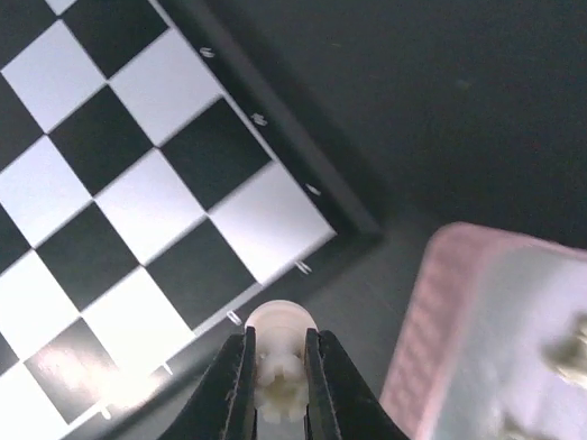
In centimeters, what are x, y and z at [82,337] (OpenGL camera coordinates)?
(-8.1, -4.5, -16.5)

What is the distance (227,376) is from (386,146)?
12.3cm

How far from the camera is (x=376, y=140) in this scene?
17.1 cm

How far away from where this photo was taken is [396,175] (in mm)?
171

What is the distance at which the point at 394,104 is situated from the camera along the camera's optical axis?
0.556ft

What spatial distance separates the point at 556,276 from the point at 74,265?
180 mm

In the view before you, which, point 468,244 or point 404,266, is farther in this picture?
point 404,266

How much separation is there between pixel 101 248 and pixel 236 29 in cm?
10.0

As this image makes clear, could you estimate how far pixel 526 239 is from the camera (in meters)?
0.17

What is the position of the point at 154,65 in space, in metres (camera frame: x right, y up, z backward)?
(-0.052, 0.057, -0.158)

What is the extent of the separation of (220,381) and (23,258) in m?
0.13

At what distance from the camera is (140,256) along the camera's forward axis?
16.2 cm

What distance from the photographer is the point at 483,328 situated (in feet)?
0.56

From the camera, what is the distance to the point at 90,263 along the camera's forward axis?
0.16 metres

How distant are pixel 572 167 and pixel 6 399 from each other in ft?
0.77

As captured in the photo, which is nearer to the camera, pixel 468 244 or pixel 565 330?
pixel 468 244

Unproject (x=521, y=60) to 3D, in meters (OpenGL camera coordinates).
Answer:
(0.085, 0.060, -0.166)

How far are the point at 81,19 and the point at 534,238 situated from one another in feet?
0.62

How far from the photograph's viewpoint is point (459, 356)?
17.1 cm

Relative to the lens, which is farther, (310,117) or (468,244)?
(310,117)

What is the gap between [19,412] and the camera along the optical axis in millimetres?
168
